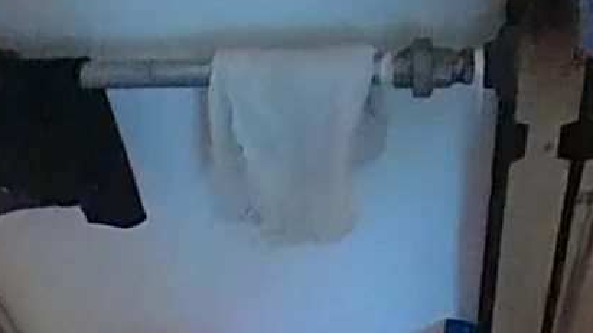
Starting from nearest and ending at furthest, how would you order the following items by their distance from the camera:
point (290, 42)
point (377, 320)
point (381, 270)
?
point (290, 42) → point (381, 270) → point (377, 320)

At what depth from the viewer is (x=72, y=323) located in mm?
1148

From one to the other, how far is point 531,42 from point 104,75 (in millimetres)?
379

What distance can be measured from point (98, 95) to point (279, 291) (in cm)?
33.0

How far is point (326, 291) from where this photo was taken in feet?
3.352

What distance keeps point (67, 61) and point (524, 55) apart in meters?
0.403

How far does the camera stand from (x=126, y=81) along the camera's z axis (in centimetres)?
82.9

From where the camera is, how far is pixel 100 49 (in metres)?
0.810

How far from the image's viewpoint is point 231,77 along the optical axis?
30.35 inches

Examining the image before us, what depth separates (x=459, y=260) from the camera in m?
0.957

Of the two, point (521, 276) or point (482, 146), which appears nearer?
point (482, 146)

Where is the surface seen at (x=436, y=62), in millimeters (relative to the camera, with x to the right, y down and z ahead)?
(118, -88, 772)

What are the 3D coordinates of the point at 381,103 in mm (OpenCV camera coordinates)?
(75, -56, 798)

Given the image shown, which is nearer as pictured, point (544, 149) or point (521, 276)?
point (544, 149)

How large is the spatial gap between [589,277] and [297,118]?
34.6cm

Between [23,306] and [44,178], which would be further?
[23,306]

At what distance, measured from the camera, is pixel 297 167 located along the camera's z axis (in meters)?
0.828

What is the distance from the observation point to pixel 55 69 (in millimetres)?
829

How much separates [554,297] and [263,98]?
390mm

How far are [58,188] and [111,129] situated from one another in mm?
94

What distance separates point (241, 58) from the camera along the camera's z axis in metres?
0.772

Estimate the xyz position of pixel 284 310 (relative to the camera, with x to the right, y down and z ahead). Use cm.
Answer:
(-1.4, 17.4, 107.7)

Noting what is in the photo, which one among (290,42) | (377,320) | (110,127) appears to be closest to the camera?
(290,42)
